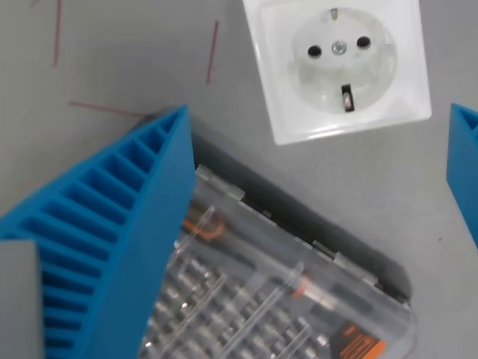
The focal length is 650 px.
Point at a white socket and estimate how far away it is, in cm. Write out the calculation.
Pixel: (333, 18)
Endpoints: (256, 55), (420, 26)
Span in the image = sqrt((420 - 256)^2 + (55 - 26)^2) = 167 px
Actual span ≈ 5.9 cm
Distance from the camera = focal length * actual span / span in the image = 650 * 5.9 / 167 = 23.0 cm
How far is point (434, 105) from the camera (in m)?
0.296
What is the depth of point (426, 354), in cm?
35.5
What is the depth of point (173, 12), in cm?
27.7
